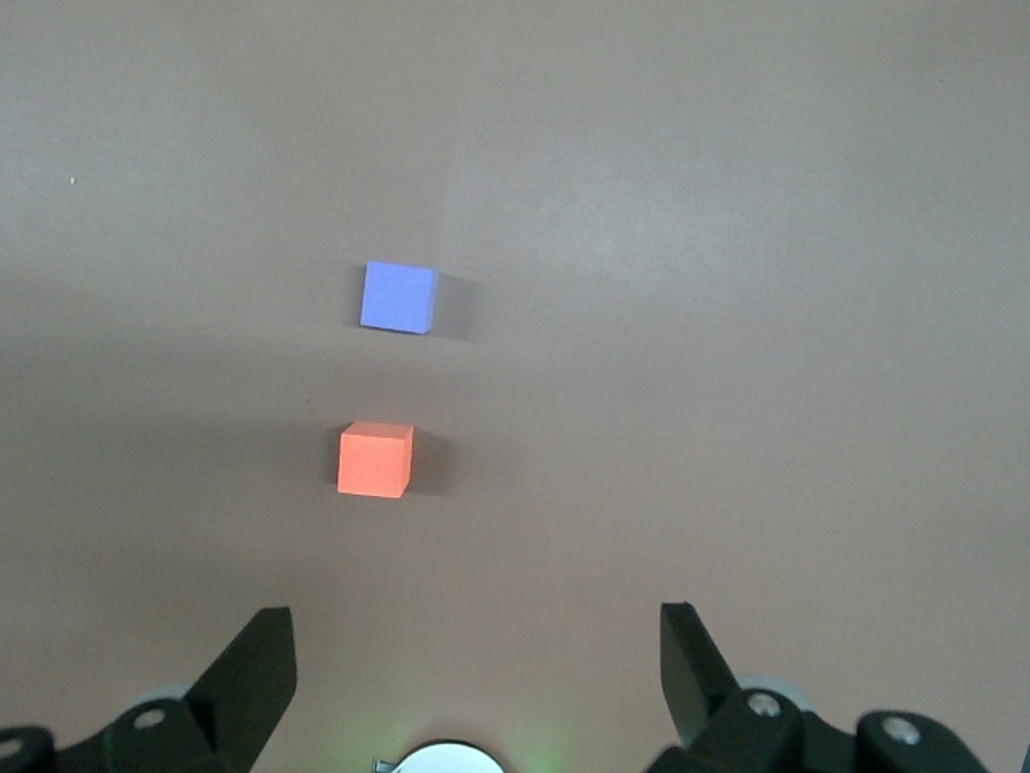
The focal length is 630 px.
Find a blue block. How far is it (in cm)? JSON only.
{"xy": [398, 290], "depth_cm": 57.8}
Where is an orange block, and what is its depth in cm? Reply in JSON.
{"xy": [374, 450], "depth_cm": 60.3}
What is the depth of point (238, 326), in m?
0.646
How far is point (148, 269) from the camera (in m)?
0.636
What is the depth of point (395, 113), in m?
0.610
